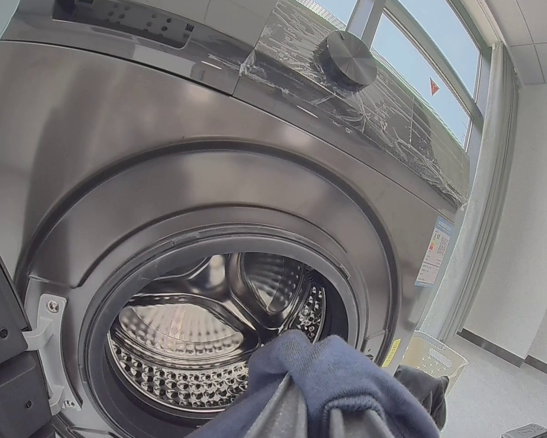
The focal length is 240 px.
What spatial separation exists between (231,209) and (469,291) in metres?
2.191

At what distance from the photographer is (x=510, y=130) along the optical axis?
1.406 m

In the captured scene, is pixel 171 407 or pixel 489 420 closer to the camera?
pixel 171 407

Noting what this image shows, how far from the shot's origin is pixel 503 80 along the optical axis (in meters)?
1.256

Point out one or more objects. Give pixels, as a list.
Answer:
- cloth [349, 378]

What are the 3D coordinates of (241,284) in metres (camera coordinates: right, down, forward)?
(-0.072, 0.142, 0.508)

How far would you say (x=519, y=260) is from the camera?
1.335 meters

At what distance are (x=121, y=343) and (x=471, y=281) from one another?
87.31 inches

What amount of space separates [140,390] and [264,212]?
11.43 inches

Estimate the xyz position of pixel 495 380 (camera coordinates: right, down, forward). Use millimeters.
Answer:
(1488, 1086, 926)

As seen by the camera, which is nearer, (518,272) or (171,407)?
(171,407)

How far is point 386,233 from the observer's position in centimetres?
25.7

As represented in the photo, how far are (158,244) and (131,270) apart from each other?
29 mm

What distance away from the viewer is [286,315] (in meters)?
0.580

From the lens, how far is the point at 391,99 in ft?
0.735

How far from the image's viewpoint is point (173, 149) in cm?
16.8

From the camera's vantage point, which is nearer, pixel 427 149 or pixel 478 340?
pixel 427 149

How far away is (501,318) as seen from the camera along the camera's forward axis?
1.353 meters
